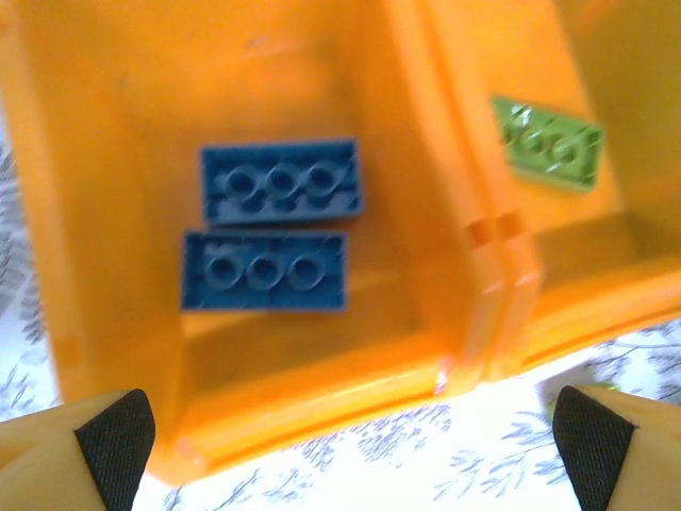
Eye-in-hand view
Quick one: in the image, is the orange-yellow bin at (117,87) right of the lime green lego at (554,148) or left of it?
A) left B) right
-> A
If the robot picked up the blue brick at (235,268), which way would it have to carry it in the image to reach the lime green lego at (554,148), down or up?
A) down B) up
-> B
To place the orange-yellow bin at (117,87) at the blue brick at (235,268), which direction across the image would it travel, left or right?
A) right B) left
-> A
